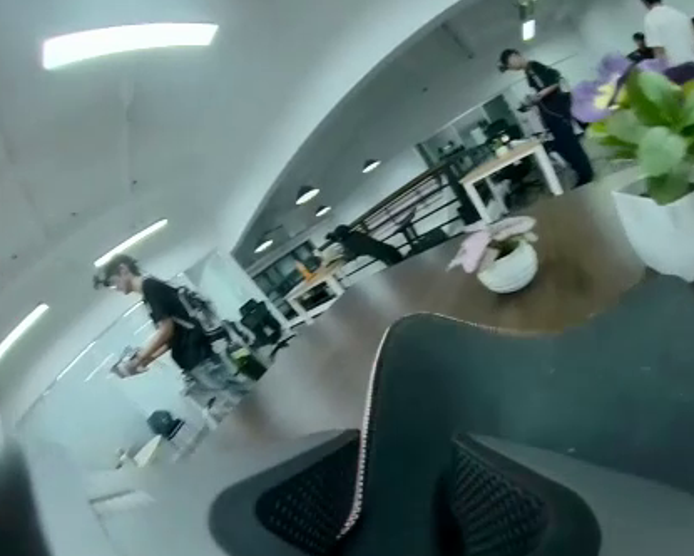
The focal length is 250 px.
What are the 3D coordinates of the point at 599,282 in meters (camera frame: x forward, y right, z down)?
(0.147, 0.212, -0.003)

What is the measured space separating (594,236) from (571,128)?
2.764 m

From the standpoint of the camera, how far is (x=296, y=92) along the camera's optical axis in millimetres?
2621

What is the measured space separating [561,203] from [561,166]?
14.100ft

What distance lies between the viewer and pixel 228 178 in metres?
4.040

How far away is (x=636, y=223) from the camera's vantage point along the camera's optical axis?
0.108 metres

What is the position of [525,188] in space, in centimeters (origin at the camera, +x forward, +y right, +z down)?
(317.5, 266.5, -148.1)

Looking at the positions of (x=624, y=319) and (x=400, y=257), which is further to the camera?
(x=400, y=257)

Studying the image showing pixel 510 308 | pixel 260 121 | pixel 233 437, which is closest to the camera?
pixel 510 308

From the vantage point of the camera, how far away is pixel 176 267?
473.8 centimetres

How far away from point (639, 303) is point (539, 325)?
83 mm

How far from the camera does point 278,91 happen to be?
8.907 feet

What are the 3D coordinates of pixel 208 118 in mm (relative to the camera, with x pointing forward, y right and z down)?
(3406, -2137, -2362)

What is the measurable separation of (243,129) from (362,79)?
189.4 cm

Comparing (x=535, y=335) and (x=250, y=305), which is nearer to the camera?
(x=535, y=335)

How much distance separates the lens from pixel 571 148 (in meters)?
1.778

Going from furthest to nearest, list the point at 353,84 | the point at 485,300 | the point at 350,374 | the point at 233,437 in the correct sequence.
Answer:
1. the point at 353,84
2. the point at 233,437
3. the point at 350,374
4. the point at 485,300

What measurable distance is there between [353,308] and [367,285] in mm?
134

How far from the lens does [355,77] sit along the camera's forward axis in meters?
2.207

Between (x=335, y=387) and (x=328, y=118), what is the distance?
121.37 inches

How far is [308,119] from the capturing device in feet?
8.999

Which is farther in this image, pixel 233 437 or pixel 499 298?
pixel 233 437

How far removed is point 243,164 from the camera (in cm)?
369.4
